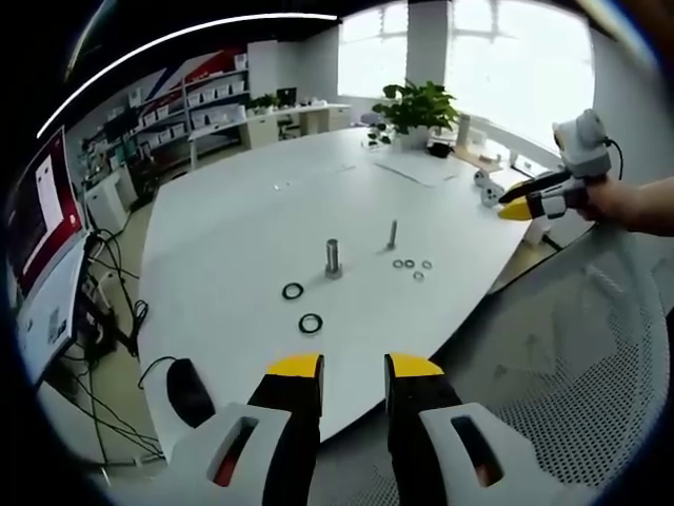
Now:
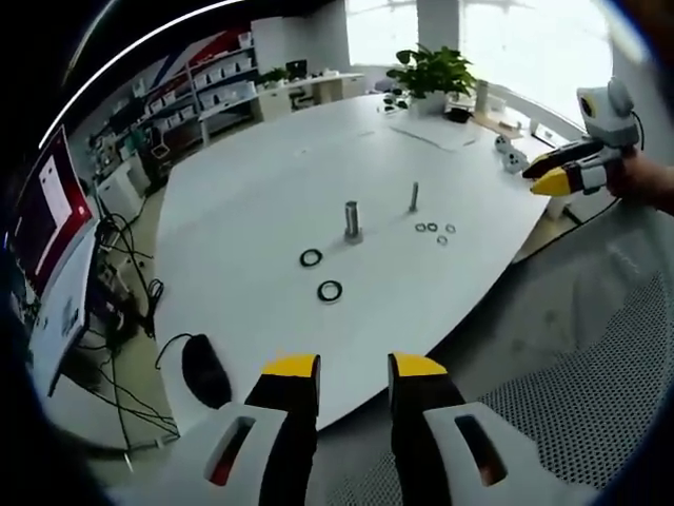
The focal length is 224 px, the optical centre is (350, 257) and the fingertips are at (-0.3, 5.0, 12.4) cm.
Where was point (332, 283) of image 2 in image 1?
[312, 316]
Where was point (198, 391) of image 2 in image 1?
[183, 413]
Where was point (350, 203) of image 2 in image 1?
[331, 241]
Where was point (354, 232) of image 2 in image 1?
[334, 268]
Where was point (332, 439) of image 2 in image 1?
[324, 455]
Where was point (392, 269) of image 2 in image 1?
[370, 303]
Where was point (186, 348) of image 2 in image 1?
[171, 370]
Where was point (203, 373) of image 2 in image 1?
[188, 396]
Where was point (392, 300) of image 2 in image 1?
[370, 333]
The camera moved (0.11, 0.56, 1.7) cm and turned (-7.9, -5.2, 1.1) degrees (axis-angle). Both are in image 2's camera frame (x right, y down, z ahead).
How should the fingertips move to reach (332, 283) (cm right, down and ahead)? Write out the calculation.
In image 1: (312, 316)
Lens distortion: small
Corrected for the turn = (312, 316) rotated by (7.9, 5.2, -1.1) degrees = (334, 284)
Shift in x = 334 - 332 = 2 px, too small to triangulate
Depth by eye ≈ 31.2 cm
Right of the camera = (x - centre x) * depth / focal length = (332 - 350) * 31.2 / 224 = -2.5 cm
Down from the camera = (y - centre y) * depth / focal length = (283 - 257) * 31.2 / 224 = 3.6 cm
From the fingertips = (right, down, depth) - fingertips = (-2.5, 3.6, 31.2) - (-0.3, 5.0, 12.4) = (-2.2, -1.4, 18.8) cm
Would closing now pinch that exact spot? no
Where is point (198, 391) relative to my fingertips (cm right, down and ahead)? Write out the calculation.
In image 1: (183, 413)
Lens distortion: too large to triangulate
Depth by eye ≈ 19.4 cm
Right of the camera ≈ -19.1 cm
Down from the camera ≈ 16.9 cm
From the fingertips = (right, down, depth) - fingertips = (-19.1, 16.9, 19.4) - (-0.3, 5.0, 12.4) = (-18.8, 11.9, 7.0) cm
Would closing now pinch that exact spot? no
